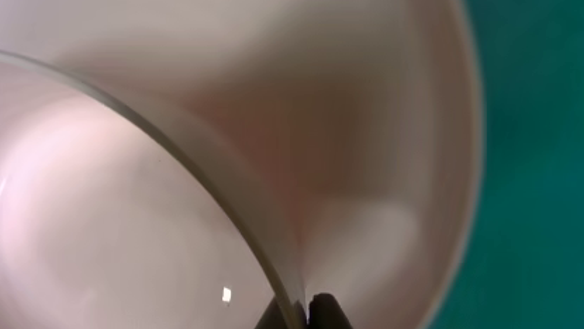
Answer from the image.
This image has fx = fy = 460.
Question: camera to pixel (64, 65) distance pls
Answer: 13.0 centimetres

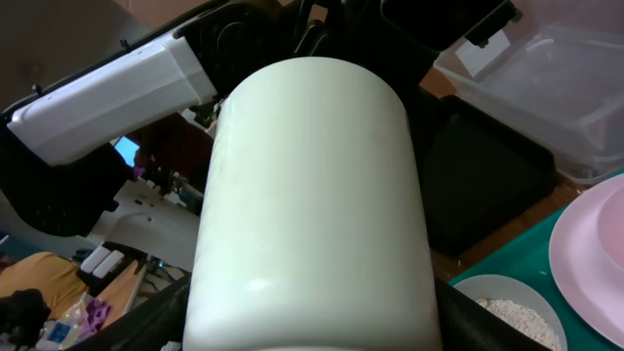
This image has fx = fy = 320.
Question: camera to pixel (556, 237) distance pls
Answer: 32.4 centimetres

